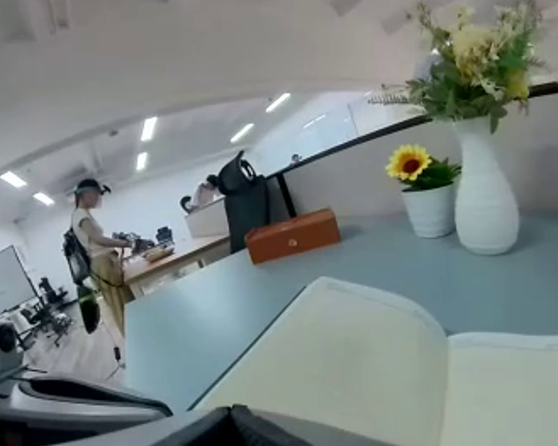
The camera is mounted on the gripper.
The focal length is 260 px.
**Relative to the camera, is the spot at (63, 355) nearer than the spot at (243, 414)?
a) No
b) Yes**
a) No

**How much distance separates the camera from the spot at (143, 194)?
a) 20.39 m
b) 9.58 m
c) 4.50 m
d) 2.12 m**
c) 4.50 m

**Let me know the depth of the spot at (75, 262).
a) 0.96 m
b) 1.55 m**
b) 1.55 m

**Where along the depth axis is the spot at (185, 55), counting from the camera?
a) 2.58 m
b) 1.23 m**
a) 2.58 m

**From where this photo was taken, how far away is the spot at (106, 265)?
a) 0.36 m
b) 1.61 m
c) 0.76 m
d) 3.42 m**
b) 1.61 m

